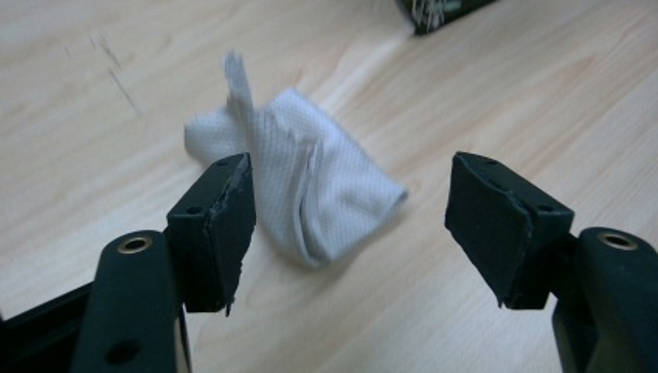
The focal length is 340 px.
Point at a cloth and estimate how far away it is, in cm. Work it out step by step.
Position in the image: (328, 196)
Endpoints: (225, 107), (362, 239)
Size in the image = sqrt((362 - 225)**2 + (239 - 107)**2) = 190 px
Actual size ~ 10.9 cm
Depth = focal length * actual size / size in the image = 340 * 10.9 / 190 = 19.5 cm
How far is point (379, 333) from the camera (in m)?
0.171
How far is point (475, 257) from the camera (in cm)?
9.3
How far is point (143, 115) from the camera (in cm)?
24.0
